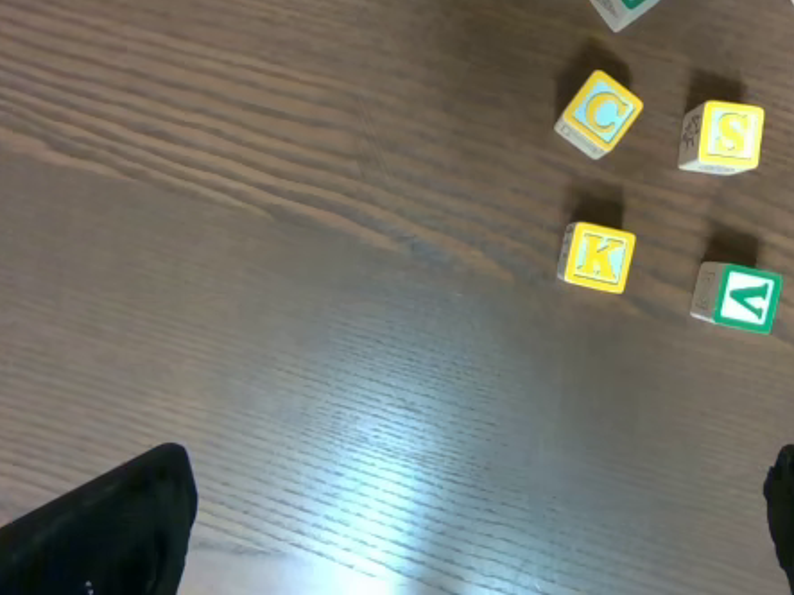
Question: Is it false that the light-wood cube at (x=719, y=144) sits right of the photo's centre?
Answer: no

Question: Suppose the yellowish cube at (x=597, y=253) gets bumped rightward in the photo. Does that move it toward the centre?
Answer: no

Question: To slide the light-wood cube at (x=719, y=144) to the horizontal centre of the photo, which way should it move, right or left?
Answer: left

